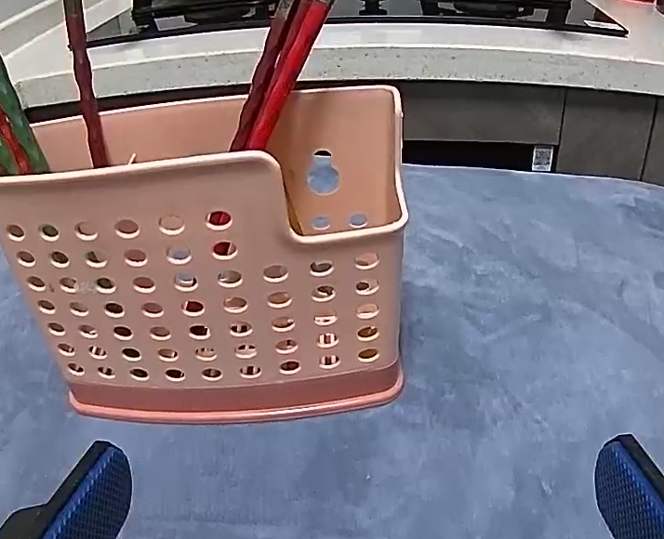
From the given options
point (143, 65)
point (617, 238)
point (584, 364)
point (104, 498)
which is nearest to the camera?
point (104, 498)

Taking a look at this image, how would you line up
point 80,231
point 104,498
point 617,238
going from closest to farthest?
point 104,498 < point 80,231 < point 617,238

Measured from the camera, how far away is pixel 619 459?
10.1 cm

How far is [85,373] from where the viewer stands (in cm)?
27.5

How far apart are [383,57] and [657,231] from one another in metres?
0.34

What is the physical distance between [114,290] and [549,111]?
547 mm

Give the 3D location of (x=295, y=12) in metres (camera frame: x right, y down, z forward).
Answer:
(-0.016, -0.108, 0.225)

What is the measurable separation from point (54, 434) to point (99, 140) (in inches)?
6.16

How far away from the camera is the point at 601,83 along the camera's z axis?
22.59 inches

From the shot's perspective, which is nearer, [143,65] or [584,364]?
[584,364]

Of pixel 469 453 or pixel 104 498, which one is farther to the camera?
pixel 469 453

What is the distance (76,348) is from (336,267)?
0.14 metres

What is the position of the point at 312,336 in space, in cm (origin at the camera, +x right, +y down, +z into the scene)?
(-0.9, 3.0, 25.9)

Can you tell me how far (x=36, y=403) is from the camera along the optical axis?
295mm

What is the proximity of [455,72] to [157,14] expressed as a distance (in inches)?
18.48

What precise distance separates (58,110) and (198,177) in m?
0.58

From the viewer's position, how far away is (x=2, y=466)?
0.853 feet

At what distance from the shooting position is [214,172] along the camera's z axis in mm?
203

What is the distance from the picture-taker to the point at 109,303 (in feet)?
0.79

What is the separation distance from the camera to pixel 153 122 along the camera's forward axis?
10.04 inches

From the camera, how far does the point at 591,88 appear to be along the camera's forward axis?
0.59 m

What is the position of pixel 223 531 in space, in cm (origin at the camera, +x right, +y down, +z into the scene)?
(-4.9, 11.5, 23.4)

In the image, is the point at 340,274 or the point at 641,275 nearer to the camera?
the point at 340,274
